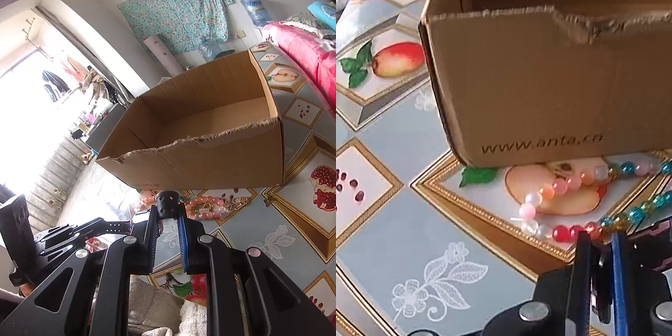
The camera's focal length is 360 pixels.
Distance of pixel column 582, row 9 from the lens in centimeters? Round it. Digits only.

36

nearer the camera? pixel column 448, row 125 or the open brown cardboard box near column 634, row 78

open brown cardboard box near column 634, row 78

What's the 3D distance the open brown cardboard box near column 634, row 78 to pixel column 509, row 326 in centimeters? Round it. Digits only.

15

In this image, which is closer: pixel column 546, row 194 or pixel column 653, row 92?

pixel column 653, row 92

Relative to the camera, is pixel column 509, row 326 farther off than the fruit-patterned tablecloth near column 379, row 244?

Nope

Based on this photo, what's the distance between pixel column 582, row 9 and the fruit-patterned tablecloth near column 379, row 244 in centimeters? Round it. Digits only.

31

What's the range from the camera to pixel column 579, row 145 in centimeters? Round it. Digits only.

23

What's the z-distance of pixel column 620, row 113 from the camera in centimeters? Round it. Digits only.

21

